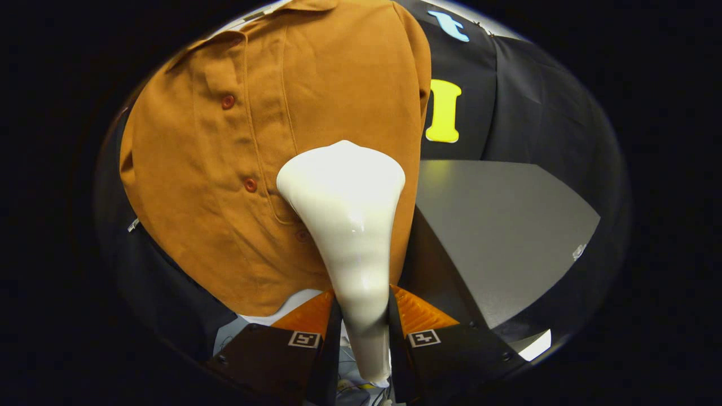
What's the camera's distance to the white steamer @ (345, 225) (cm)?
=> Around 11.9 centimeters.
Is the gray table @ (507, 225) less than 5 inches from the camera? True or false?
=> False.
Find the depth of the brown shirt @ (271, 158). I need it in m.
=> 0.146 meters, roughly.
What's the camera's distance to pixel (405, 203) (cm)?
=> Approximately 20.5 centimeters.
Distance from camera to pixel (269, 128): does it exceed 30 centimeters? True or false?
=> False.
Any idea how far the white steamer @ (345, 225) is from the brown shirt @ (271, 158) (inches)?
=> Roughly 4.0 inches in a straight line.
